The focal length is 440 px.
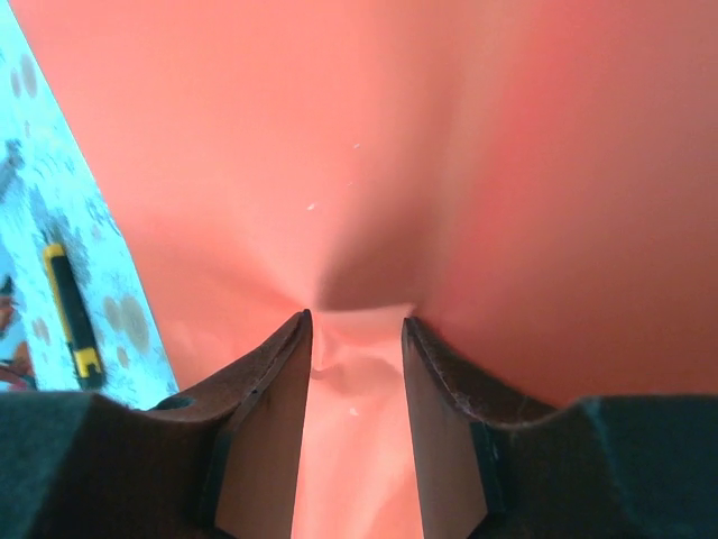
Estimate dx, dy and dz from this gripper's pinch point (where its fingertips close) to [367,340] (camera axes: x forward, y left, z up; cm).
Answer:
(1.1, -0.4, -0.7)

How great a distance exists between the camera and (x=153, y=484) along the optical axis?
1.80 inches

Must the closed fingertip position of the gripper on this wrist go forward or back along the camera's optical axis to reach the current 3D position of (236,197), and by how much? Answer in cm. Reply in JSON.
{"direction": "forward", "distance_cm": 3.8}

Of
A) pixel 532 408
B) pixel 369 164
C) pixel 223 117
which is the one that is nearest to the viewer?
pixel 532 408

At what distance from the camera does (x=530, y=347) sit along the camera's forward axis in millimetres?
125

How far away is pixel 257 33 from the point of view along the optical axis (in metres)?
0.159

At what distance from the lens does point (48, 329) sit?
1.659 ft

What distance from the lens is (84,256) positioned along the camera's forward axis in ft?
1.210

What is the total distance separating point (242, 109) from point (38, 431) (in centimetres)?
16.2

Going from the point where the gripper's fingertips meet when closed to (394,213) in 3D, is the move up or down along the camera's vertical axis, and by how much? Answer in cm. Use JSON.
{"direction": "up", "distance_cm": 3.6}

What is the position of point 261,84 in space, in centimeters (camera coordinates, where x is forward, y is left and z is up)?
(16.4, 3.7, 6.8)

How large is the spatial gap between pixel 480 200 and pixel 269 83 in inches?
3.62

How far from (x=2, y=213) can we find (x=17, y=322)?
211 millimetres

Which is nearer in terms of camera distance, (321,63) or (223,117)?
(321,63)

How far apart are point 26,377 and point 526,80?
0.825 meters

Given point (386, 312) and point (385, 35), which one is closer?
point (385, 35)

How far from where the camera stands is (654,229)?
0.099m

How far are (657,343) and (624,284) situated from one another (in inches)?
0.63

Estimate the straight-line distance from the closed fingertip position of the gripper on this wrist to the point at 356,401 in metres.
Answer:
0.039

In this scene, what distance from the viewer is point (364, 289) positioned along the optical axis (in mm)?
154

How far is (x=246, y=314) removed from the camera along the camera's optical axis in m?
0.200

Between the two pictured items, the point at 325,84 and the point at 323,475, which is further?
the point at 323,475

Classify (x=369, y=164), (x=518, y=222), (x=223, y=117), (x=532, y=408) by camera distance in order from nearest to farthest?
(x=532, y=408) < (x=518, y=222) < (x=369, y=164) < (x=223, y=117)

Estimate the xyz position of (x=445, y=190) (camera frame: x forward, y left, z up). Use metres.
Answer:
(0.127, -0.024, 0.022)

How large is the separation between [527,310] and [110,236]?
1.004ft

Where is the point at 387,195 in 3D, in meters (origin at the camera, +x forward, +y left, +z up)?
(0.138, -0.008, 0.022)

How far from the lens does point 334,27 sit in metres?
0.135
